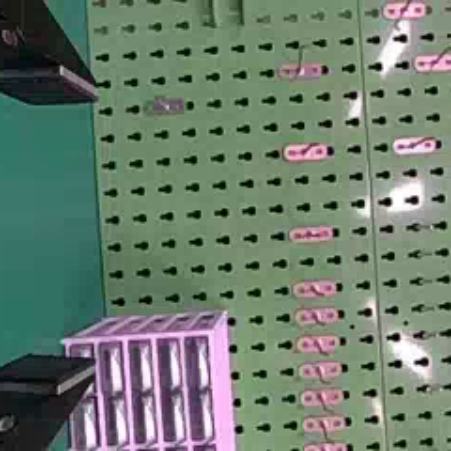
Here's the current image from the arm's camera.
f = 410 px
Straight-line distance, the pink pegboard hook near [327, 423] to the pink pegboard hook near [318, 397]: 51 millimeters.
